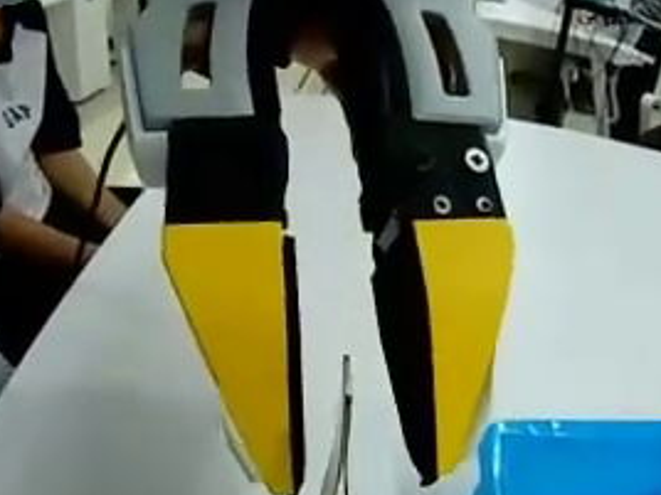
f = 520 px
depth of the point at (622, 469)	7.0 in
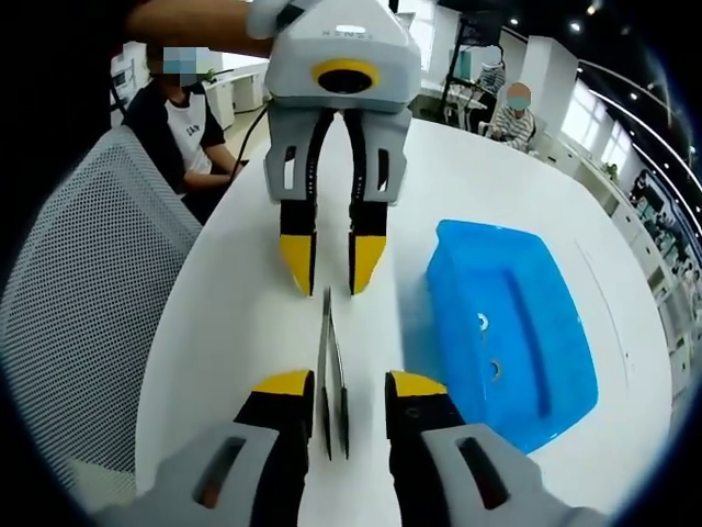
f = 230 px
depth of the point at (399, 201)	10.4 in
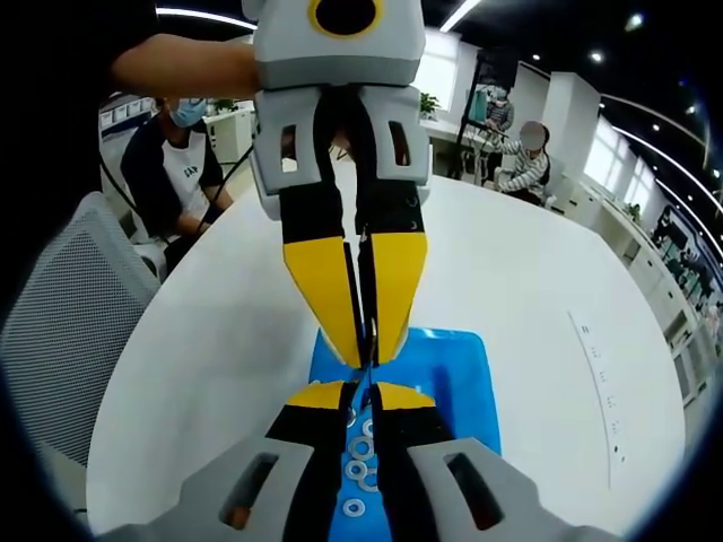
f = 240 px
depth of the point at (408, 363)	7.4 in
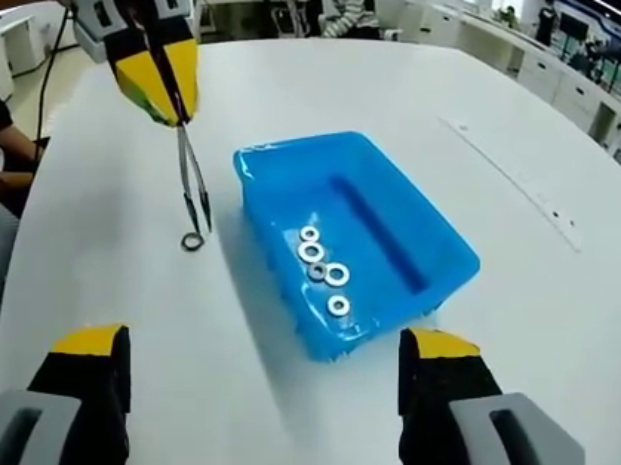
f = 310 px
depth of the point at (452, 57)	32.0 in
